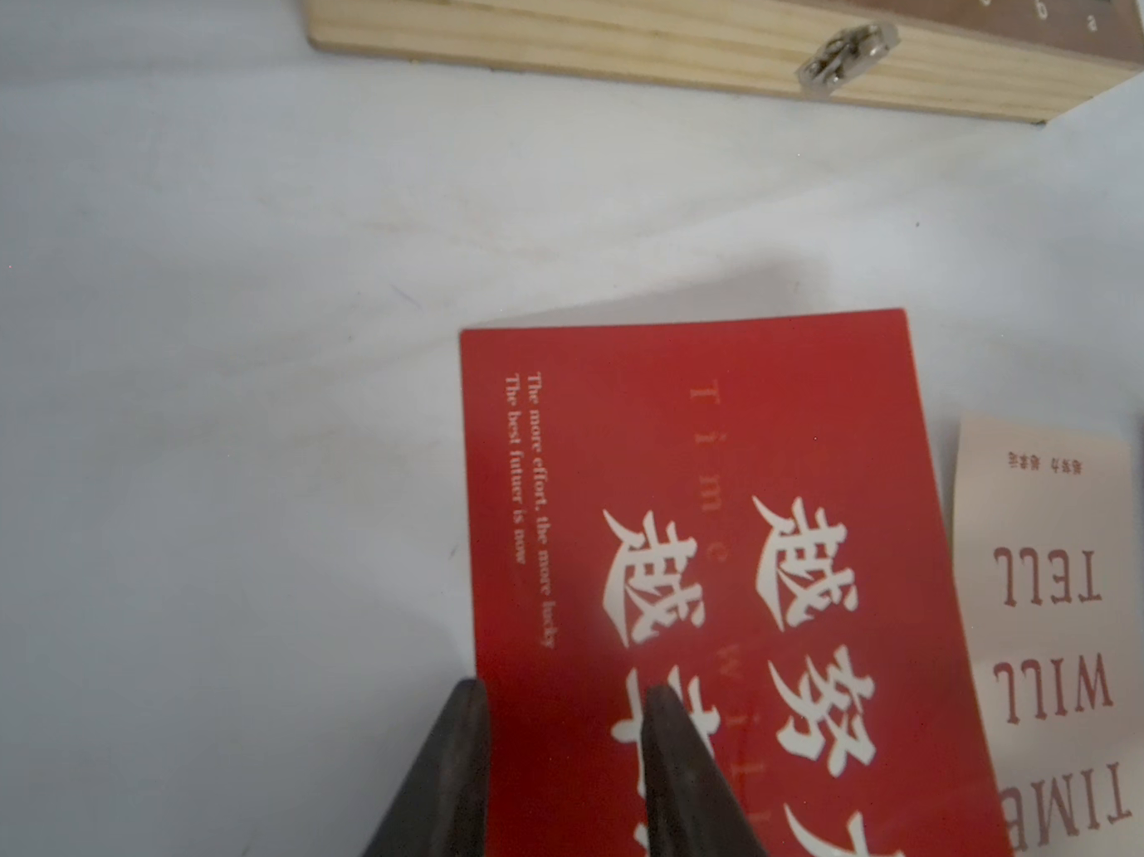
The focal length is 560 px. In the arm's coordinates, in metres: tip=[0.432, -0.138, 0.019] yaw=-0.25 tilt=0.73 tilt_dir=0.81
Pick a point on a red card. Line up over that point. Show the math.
Red card: at (711, 543)
Where the gripper would land: (572, 714)
Gap right in the picture ≈ 0.026 m
Gap up in the picture ≈ 0.027 m
Picture right, in the arm's axes = (cos(yaw), sin(yaw)) = (cos(-0.25), sin(-0.25)) = (0.969, -0.247)
Picture up, in the arm's axes = (-sin(yaw), cos(yaw)) = (0.247, 0.969)
Move = gap right × picture right + gap up × picture up = 0.026 × (0.969, -0.247) + 0.027 × (0.247, 0.969) = (0.032, 0.020) m
New position = tip + move = (0.432, -0.138) + (0.032, 0.020) = (0.464, -0.118) m
Distance to move = √(0.032² + 0.020²) = 0.038 m
Lined up before the move (within 0.02 m)? 0.038 ≥ 0.02, so no
